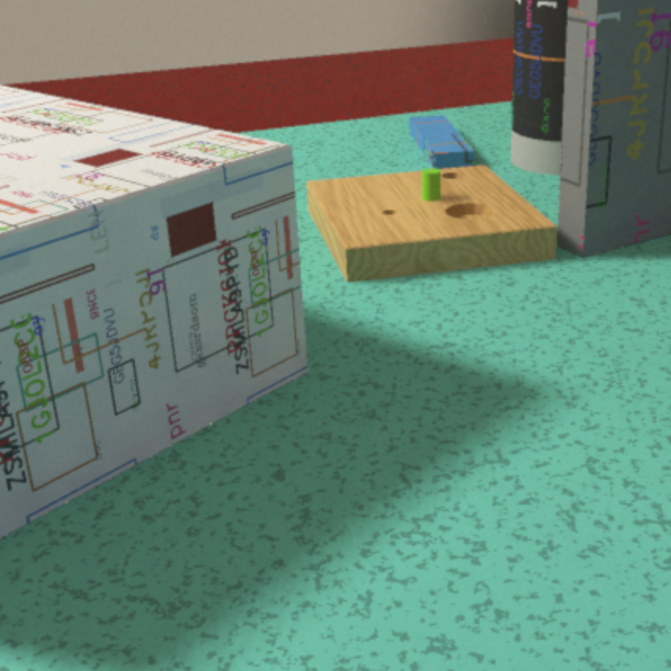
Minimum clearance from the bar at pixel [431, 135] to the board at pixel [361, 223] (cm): 3.7
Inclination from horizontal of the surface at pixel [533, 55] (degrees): 90
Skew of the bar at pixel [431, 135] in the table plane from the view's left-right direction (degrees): 84
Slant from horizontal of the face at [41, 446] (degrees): 90
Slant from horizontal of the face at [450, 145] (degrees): 1
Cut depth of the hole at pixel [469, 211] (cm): 0.4
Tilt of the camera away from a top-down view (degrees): 65
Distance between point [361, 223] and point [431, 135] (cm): 14.0
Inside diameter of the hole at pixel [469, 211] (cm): 1.8
